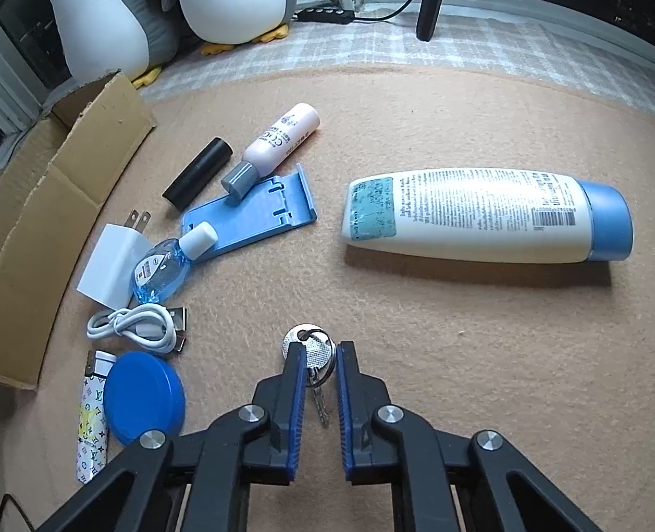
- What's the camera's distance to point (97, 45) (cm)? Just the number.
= 23.5
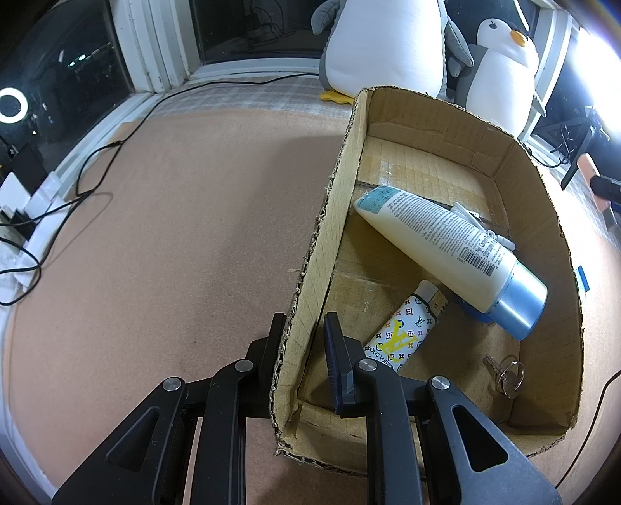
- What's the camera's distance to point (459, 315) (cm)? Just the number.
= 12.8
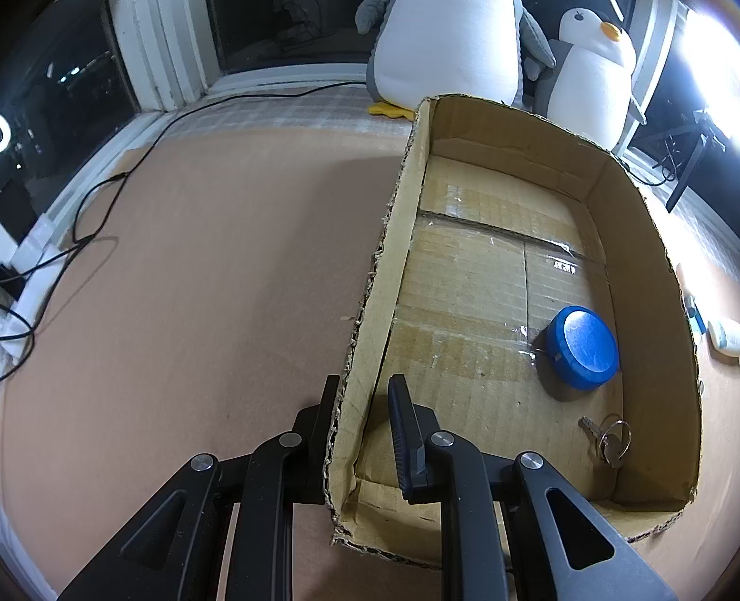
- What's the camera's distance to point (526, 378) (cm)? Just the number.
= 13.2
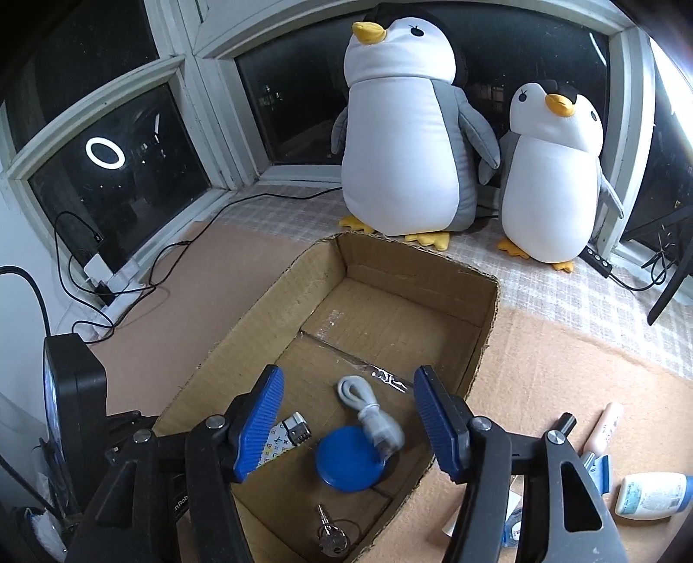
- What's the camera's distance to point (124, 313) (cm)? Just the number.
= 34.7
